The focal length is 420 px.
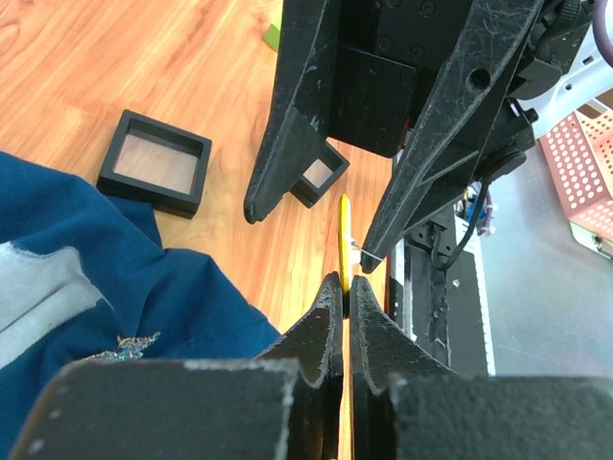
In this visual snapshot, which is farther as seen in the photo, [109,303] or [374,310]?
[109,303]

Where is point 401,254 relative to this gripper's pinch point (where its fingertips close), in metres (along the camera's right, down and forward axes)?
(0.086, 0.007, 0.282)

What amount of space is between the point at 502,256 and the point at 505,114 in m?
0.21

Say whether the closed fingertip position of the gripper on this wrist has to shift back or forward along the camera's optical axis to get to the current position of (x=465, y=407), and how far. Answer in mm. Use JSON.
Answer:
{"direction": "back", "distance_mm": 117}

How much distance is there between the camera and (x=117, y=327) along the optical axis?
0.23 metres

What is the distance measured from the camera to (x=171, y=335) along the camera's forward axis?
0.26 meters

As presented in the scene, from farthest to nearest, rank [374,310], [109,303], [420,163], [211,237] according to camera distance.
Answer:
[211,237]
[109,303]
[420,163]
[374,310]

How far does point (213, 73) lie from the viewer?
42.5 cm

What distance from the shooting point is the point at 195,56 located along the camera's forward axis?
1.396 ft

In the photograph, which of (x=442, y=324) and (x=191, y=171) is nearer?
(x=191, y=171)

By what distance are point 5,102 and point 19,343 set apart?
188mm

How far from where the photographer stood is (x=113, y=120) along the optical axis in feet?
1.14

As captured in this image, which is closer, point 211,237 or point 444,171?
point 444,171

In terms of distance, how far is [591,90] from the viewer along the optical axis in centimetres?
34.9

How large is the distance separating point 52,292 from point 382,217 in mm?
177

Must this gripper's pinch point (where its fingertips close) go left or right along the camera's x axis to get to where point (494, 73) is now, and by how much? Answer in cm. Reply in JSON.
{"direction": "right", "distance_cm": 5.1}

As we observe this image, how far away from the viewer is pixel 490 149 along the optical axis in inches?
15.18

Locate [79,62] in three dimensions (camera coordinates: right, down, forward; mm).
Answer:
(-184, -137, 359)

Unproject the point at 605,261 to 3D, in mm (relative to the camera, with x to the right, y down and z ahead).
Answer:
(514, 53, 655)

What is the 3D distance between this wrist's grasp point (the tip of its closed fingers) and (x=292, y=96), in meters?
0.07

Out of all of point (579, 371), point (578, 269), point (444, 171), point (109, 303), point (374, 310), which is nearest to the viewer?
point (374, 310)

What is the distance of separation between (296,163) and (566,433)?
0.16 metres

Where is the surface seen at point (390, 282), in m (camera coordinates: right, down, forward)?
(0.085, 0.052, 0.409)

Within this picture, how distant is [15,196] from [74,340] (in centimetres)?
7.6

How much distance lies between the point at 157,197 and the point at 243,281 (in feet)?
0.29

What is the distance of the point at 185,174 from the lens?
0.35 metres

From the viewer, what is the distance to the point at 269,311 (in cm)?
33.0
